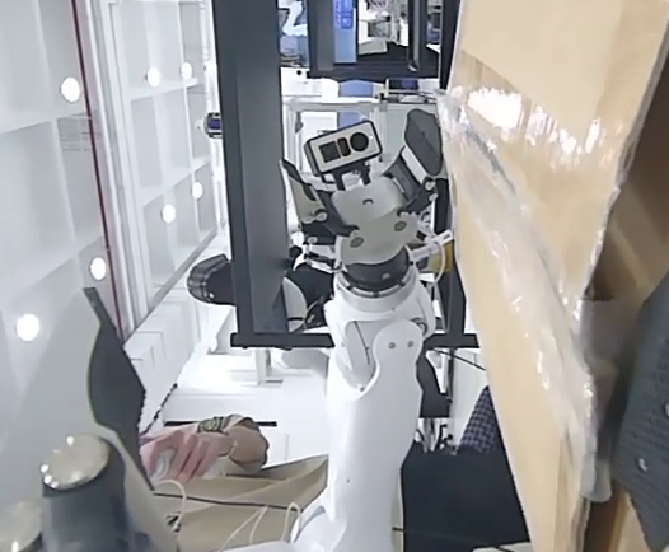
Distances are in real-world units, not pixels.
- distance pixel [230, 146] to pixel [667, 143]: 795 millimeters
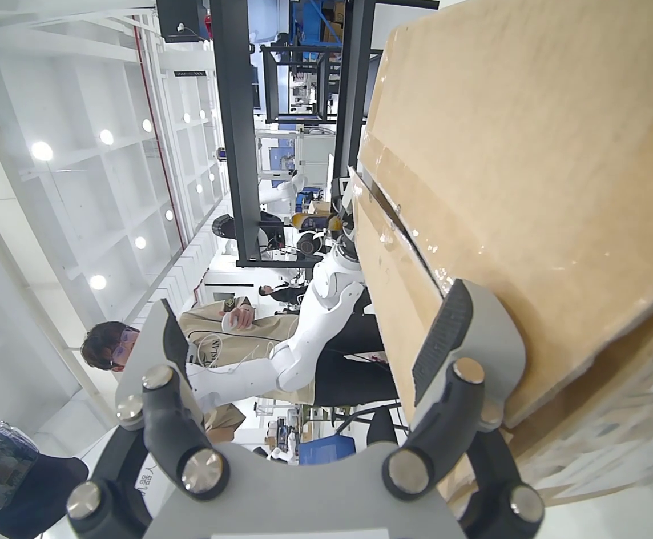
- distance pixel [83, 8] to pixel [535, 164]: 4626 millimeters
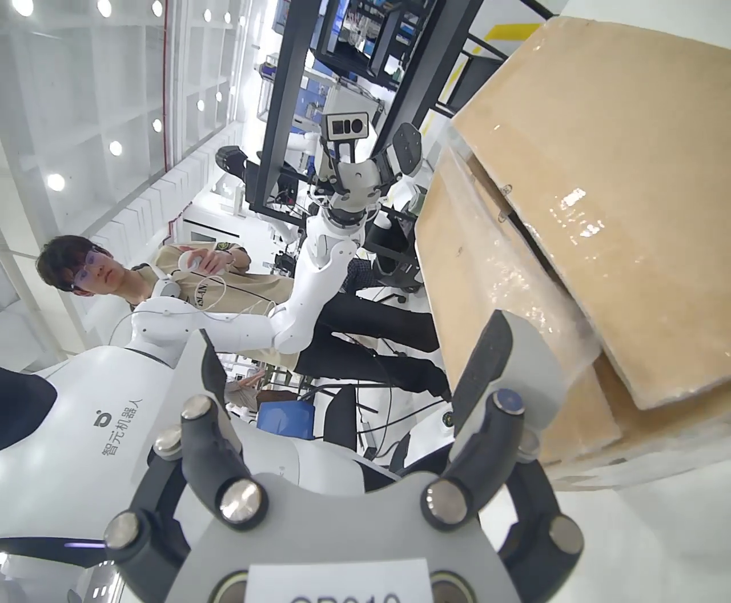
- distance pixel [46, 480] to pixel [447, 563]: 468 millimeters
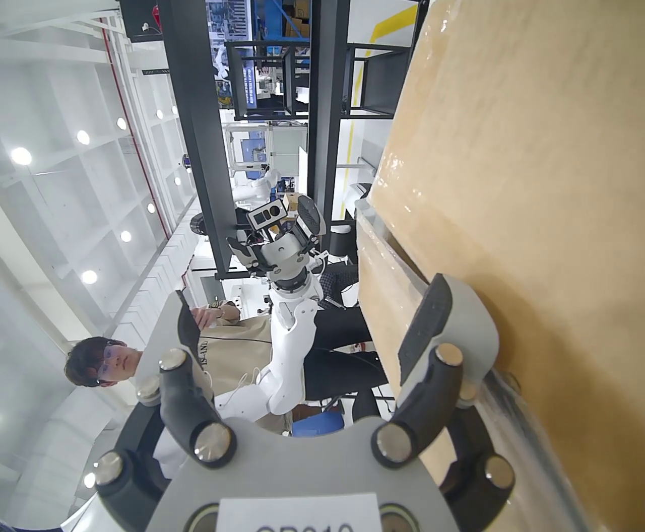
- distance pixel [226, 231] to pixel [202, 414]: 748 millimeters
